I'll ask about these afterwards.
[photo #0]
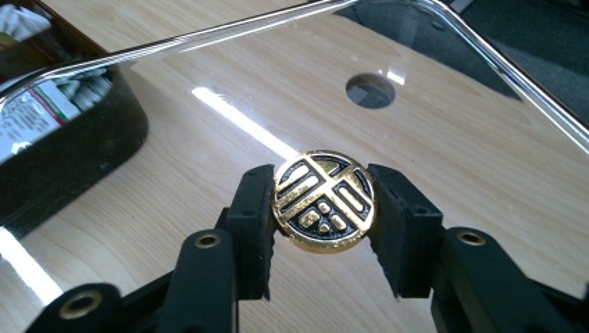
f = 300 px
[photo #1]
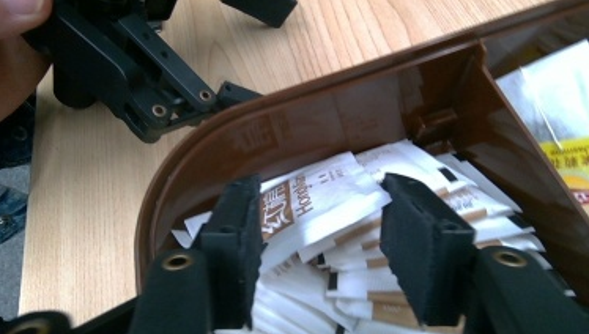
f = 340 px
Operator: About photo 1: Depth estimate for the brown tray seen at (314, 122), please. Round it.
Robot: 13 cm.
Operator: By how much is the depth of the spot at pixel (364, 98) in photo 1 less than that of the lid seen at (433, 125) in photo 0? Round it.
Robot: 16 cm.
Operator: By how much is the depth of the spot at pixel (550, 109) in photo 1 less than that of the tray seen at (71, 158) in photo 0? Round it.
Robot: 9 cm.
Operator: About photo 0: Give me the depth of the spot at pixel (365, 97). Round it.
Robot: 30 cm.
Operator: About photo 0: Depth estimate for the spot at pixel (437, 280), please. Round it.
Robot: 7 cm.
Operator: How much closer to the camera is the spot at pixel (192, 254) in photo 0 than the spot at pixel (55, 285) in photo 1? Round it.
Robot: 11 cm.
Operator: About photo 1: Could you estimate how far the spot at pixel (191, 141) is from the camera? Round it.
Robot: 12 cm.
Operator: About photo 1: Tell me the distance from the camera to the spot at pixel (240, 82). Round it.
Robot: 21 cm.
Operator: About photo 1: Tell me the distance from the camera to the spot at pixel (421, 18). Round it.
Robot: 20 cm.
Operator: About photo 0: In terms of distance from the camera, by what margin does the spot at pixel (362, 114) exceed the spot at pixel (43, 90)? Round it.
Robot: 7 cm.
